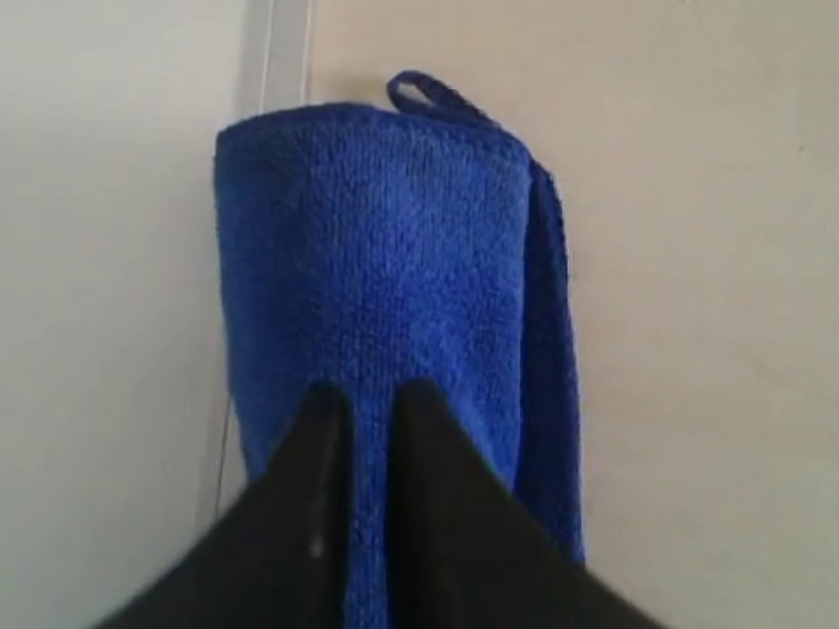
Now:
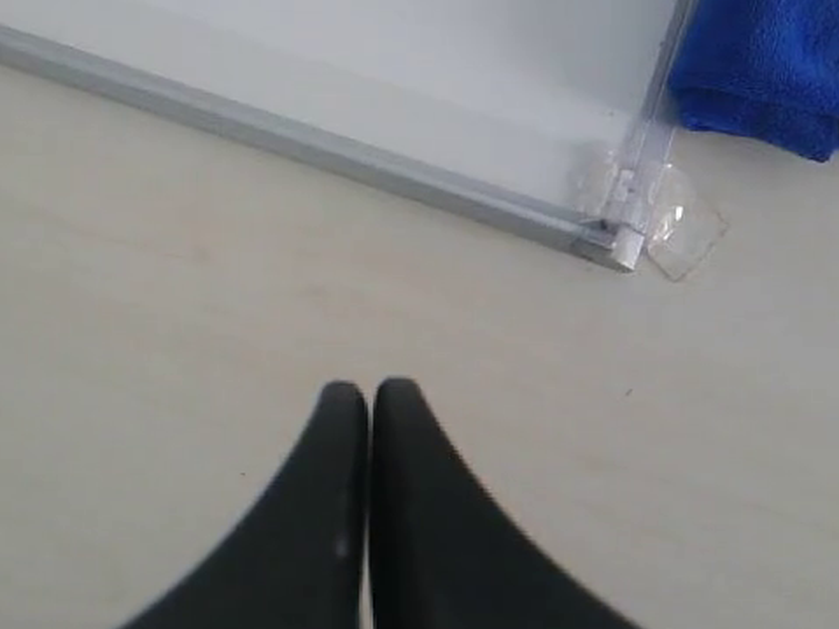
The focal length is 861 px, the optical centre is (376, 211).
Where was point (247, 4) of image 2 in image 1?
out of view
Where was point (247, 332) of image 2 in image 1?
out of view
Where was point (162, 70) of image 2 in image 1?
out of view
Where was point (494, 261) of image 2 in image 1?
out of view
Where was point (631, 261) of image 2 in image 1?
out of view
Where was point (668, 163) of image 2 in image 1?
out of view
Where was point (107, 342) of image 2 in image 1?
out of view
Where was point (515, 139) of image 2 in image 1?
out of view
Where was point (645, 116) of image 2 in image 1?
out of view
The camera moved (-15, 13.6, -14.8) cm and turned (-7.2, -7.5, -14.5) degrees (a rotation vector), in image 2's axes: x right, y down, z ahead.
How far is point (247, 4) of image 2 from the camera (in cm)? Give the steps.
Same point in image 1: out of view, so can't triangulate
Depth by eye ~ 35.7 cm
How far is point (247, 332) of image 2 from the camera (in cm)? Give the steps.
Same point in image 1: out of view, so can't triangulate
Depth by eye ~ 33.8 cm
